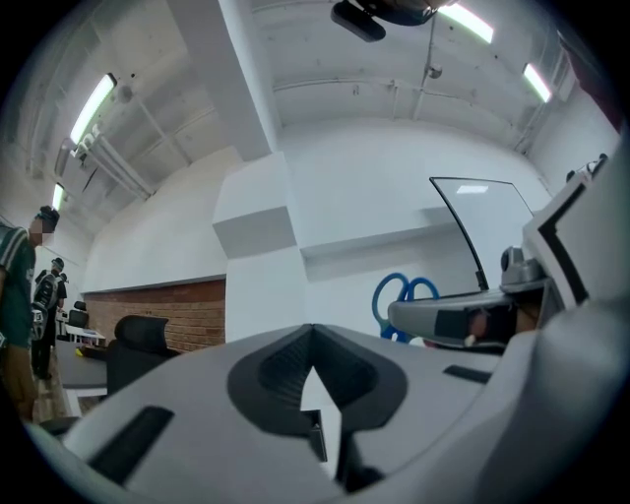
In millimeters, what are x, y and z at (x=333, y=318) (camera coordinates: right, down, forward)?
(100, 354, 737)

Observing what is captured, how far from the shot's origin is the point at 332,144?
1.148 m

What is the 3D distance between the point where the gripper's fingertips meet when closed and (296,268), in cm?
57.8

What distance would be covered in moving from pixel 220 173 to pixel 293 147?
78.0 cm

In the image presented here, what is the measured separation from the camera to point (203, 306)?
85.1 centimetres

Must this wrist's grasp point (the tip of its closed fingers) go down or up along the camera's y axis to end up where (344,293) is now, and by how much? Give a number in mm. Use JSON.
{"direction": "down", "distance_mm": 180}

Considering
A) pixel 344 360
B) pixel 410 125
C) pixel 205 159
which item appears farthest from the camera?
pixel 205 159

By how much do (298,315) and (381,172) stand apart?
104.8cm

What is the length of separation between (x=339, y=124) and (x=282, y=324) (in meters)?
1.912

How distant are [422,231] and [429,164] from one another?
717 millimetres

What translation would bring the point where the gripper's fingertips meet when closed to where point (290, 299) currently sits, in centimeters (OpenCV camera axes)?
(-10.9, 15.9, 51.4)

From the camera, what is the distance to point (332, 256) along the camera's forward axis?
2.886 feet

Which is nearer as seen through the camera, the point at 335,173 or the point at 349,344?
the point at 349,344

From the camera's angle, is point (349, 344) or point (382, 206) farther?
point (382, 206)

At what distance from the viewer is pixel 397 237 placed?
800 mm

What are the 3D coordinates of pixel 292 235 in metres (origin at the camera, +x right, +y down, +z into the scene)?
(-0.103, -0.074, 0.708)

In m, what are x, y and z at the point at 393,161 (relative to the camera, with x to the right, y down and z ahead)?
(0.621, -0.702, 0.985)

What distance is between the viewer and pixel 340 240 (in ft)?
2.436

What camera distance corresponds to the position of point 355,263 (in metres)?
0.846

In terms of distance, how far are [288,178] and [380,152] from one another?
2.701 feet

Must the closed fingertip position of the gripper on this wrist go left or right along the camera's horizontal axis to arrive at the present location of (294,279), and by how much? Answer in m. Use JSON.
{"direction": "left", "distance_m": 0.095}

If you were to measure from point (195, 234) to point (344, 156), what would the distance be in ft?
4.261

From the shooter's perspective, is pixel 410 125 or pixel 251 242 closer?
pixel 251 242

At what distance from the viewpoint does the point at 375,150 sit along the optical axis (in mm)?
1067

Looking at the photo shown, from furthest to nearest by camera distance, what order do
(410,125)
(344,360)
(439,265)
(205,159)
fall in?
1. (205,159)
2. (410,125)
3. (439,265)
4. (344,360)

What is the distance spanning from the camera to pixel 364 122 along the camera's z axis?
1.336 metres

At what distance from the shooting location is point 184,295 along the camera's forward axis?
2.944ft
